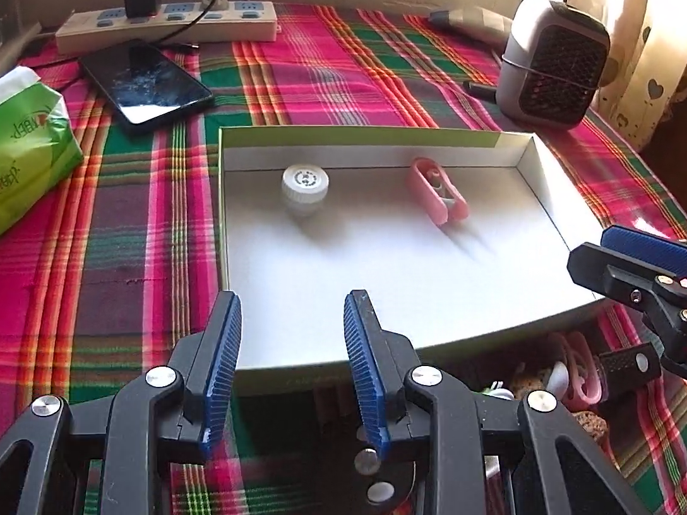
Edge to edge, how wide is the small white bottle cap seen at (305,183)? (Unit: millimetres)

27 millimetres

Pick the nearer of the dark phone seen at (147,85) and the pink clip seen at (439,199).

the pink clip

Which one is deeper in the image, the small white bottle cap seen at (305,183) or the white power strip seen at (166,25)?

the white power strip

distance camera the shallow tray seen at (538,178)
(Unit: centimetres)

26.2 centimetres

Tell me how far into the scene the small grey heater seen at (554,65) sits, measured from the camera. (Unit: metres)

0.292 metres

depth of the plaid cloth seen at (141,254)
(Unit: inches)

7.9 inches

